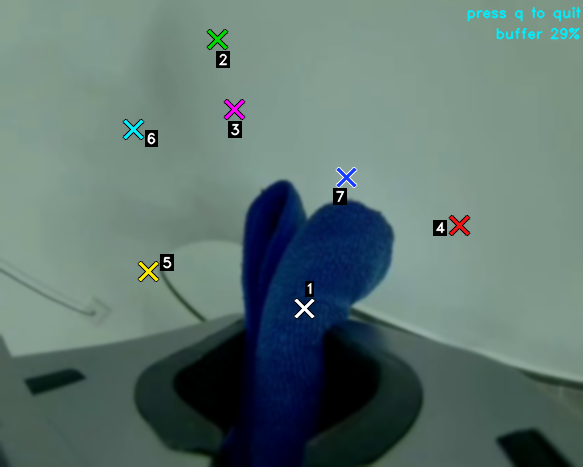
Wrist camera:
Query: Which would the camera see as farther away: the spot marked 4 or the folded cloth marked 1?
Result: spot marked 4
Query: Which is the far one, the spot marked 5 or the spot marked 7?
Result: spot marked 5
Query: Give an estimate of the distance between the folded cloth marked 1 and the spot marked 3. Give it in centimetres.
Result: 37
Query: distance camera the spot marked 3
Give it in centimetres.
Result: 33
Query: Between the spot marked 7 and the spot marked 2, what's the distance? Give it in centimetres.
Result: 33
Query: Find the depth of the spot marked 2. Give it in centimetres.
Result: 26
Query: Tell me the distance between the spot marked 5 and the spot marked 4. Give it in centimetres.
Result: 90
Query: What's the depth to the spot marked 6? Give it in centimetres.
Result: 43
